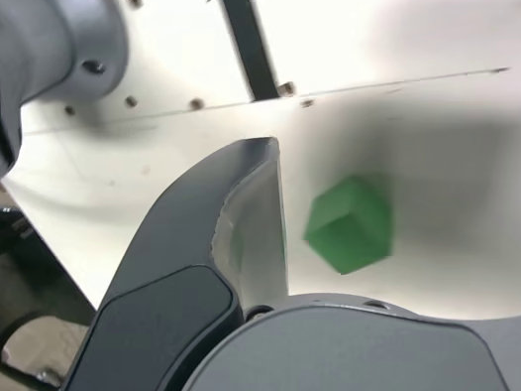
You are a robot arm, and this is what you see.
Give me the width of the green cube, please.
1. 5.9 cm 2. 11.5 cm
1
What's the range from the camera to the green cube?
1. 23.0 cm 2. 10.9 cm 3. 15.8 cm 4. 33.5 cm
1
